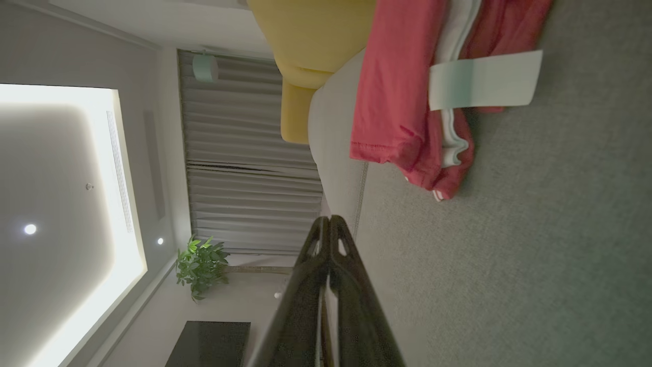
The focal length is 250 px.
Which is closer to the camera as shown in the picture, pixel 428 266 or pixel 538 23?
pixel 538 23

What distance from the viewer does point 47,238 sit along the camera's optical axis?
6.523 feet

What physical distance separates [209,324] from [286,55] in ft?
9.16

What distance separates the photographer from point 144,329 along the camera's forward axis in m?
2.68

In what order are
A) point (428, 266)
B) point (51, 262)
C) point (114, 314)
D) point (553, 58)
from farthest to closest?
point (114, 314) > point (51, 262) > point (428, 266) > point (553, 58)

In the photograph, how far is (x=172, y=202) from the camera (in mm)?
3711

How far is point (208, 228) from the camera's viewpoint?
398.4cm

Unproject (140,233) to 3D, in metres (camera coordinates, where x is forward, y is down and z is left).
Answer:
(3.040, 0.366, 2.296)

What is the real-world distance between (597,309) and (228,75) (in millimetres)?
3857

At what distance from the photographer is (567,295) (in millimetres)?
102

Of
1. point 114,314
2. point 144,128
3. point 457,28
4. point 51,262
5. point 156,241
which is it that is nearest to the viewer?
point 457,28

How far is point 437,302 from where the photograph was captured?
0.18 meters

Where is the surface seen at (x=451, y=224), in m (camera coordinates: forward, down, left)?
(0.178, 0.015, -0.088)

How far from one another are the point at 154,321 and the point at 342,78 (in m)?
3.32

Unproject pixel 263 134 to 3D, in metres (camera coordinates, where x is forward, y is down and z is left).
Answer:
(3.560, -0.977, 0.904)

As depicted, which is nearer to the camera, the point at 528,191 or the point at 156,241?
the point at 528,191

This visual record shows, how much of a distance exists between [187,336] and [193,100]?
2878 millimetres

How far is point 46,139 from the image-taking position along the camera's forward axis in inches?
75.67

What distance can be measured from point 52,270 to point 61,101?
144.0 cm

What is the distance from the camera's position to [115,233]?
9.150 feet

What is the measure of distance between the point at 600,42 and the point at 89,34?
3.28m

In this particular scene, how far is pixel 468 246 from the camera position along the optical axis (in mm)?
159

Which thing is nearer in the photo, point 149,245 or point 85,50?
point 85,50
